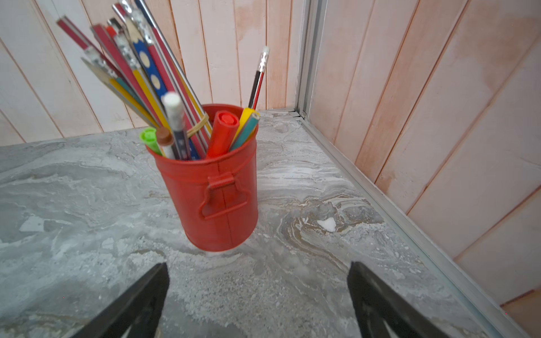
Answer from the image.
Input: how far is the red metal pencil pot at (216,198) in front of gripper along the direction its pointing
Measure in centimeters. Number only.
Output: 6.2
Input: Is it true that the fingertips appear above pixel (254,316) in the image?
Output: Yes
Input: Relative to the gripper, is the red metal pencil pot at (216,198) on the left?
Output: Yes
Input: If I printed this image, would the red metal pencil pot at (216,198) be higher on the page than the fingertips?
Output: Yes
